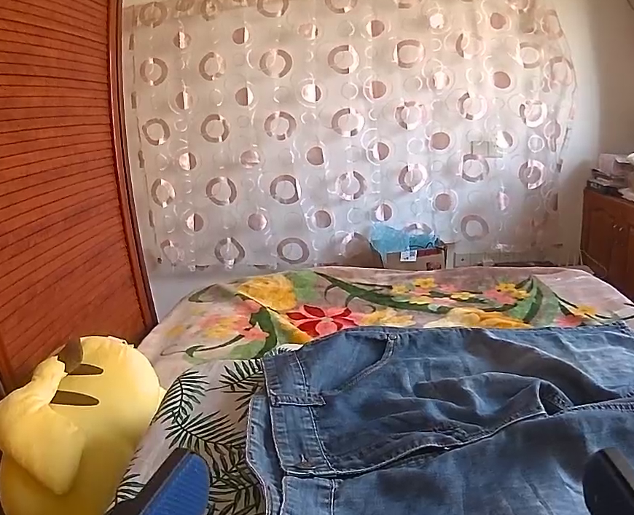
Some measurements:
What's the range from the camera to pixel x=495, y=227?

82.3 in.

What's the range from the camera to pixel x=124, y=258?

48.4 in.

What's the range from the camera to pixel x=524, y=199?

80.3 in.

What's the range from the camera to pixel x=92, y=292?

41.0 in.

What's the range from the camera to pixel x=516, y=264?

81.4 in.

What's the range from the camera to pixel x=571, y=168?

78.3 in.

